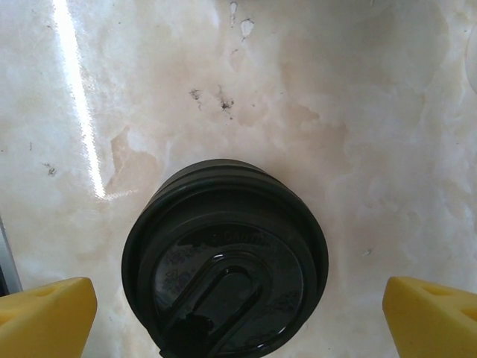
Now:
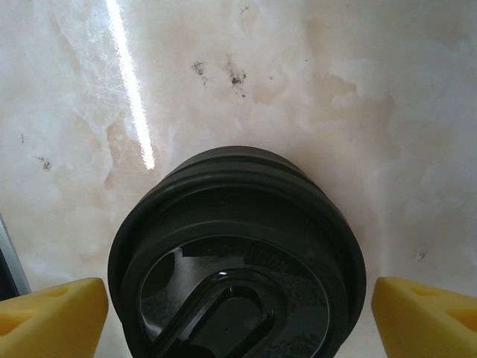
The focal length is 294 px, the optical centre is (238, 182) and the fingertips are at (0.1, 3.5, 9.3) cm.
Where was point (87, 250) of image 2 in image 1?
[84, 250]
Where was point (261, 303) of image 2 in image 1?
[252, 277]
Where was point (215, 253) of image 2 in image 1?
[218, 237]
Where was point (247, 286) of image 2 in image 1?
[240, 265]
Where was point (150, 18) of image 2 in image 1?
[157, 51]
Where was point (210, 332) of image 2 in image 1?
[211, 303]
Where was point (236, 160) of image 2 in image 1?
[231, 168]
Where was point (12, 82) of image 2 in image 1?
[26, 96]
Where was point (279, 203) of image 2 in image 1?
[266, 202]
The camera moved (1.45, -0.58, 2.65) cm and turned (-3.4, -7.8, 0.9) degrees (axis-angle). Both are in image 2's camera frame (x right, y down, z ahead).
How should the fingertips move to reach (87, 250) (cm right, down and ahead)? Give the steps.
In image 1: (84, 250)
Lens distortion: small
Without the rotation = (84, 250) rotated by (3.4, 7.8, -0.9) degrees = (134, 230)
Shift in x = 134 − 87 = 47 px
Pixels from centre = 134 − 238 = -104 px
Depth = (focal length × move right − pixels from centre × move ahead) ÷ shift = (294 × 1.45 − (-104) × 2.65) ÷ 47 = (426.3 − (-275.6)) ÷ 47 = 701.9 ÷ 47 = 14.9 cm
Right of the camera = (x − centre x) × depth ÷ focal length = (87 − 238) × 14.9 ÷ 294 = -7.7 cm
Down from the camera = (y − centre y) × depth ÷ focal length = (250 − 182) × 14.9 ÷ 294 = 3.4 cm
From the fingertips = (right, down, depth) − fingertips = (-7.7, 3.4, 14.9) − (0.1, 3.5, 9.3) = (-7.8, -0.1, 5.6) cm
Would the fingertips close on that exact spot? no
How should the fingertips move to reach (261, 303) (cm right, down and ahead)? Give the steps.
In image 1: (252, 277)
Lens distortion: small
Without the rotation = (252, 277) rotated by (3.4, 7.8, -0.9) degrees = (293, 259)
Shift in y = 259 − 303 = -44 px
Pixels from centre = 259 − 182 = 77 px
Depth = (focal length × move down − pixels from centre × move ahead) ÷ shift = (294 × (-0.58) − 77 × 2.65) ÷ (-44) = (-170.52 − 204.05) ÷ (-44) = -374.57 ÷ (-44) = 8.5 cm
Right of the camera = (x − centre x) × depth ÷ focal length = (261 − 238) × 8.5 ÷ 294 = 0.7 cm
Down from the camera = (y − centre y) × depth ÷ focal length = (303 − 182) × 8.5 ÷ 294 = 3.5 cm
From the fingertips = (right, down, depth) − fingertips = (0.7, 3.5, 8.5) − (0.1, 3.5, 9.3) = (0.6, 0.0, -0.8) cm
Would the fingertips close on that exact spot? yes
